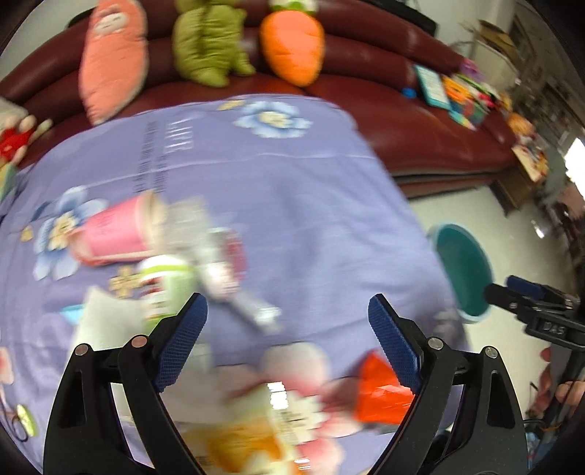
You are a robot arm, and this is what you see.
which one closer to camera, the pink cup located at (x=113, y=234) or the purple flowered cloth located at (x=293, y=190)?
pink cup
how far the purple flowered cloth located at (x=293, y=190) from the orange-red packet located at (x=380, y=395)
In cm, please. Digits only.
25.7
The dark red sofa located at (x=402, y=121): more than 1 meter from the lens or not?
no
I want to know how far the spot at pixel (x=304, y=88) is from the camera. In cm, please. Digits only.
69.8
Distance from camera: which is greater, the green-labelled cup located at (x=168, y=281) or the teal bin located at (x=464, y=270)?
teal bin
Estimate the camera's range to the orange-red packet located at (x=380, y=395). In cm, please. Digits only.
14.8
